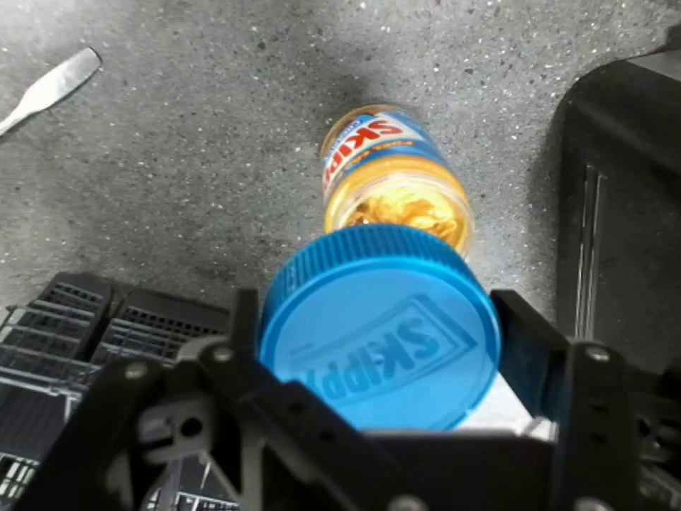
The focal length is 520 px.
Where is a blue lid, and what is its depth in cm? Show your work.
Position in the image: (382, 331)
Edge pixels: (287, 262), (486, 390)
Size in pixels = sqrt((486 - 287)**2 + (390 - 262)**2) = 237 px
True size ~ 6.9 cm
Distance from the camera = focal length * true size / size in pixels = 520 * 6.9 / 237 = 15.1 cm
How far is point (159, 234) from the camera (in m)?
0.393
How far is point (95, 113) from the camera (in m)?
0.348
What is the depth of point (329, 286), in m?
0.142
